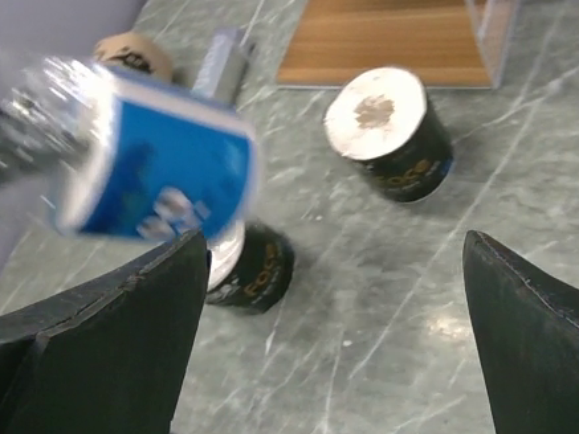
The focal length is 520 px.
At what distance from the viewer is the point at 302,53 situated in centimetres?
68.0

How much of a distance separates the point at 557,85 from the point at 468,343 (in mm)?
274

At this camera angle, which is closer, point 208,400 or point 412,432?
point 412,432

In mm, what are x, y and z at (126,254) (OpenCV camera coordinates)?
(-211, 48, 716)

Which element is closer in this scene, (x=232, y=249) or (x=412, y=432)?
(x=412, y=432)

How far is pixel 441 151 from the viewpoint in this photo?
48.8cm

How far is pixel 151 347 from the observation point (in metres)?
0.115

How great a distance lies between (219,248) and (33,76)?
22.2 cm

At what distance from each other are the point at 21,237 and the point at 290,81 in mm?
496

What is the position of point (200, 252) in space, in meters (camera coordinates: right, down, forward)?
(-0.024, 0.009, 0.148)

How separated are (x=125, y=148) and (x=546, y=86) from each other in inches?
16.26

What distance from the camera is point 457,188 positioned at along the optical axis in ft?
1.663

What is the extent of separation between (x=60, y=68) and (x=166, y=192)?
99 millimetres

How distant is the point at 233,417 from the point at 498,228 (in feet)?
1.047

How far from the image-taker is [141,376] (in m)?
0.110

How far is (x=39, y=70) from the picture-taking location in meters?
0.328

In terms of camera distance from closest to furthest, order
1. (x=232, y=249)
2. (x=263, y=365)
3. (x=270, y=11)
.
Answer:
(x=232, y=249)
(x=263, y=365)
(x=270, y=11)

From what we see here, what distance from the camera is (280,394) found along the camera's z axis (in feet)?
1.714

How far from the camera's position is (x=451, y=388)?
441 millimetres

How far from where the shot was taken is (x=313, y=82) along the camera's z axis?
0.657 meters

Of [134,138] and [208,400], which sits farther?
[208,400]

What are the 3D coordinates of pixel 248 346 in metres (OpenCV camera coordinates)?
(-0.041, 0.134, 0.562)

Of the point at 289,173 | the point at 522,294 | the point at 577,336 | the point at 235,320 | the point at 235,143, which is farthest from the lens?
the point at 289,173
